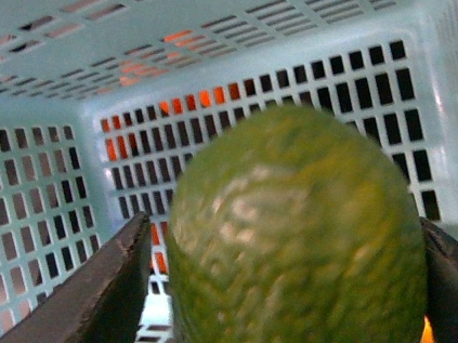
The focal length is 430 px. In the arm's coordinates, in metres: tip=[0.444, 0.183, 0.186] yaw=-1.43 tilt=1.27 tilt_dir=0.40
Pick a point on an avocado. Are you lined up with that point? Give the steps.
Avocado: at (296, 238)
Going straight down, the gripper lands at: (275, 230)
Error right in the picture ≈ 0.017 m
Error up in the picture ≈ -0.014 m
Picture right, in the arm's axes = (cos(yaw), sin(yaw)) = (cos(-1.43), sin(-1.43)) = (0.140, -0.990)
Picture up, in the arm's axes = (-sin(yaw), cos(yaw)) = (0.990, 0.140)
Move = error right × picture right + error up × picture up = 0.017 × (0.140, -0.990) + (-0.014) × (0.990, 0.140) = (-0.011, -0.019) m
Goal = tip + move = (0.444, 0.183) + (-0.011, -0.019) = (0.433, 0.164) m
Distance to move = √((-0.011)² + (-0.019)²) = 0.022 m
Lined up (within 0.02 m)? 0.022 ≥ 0.02, so no
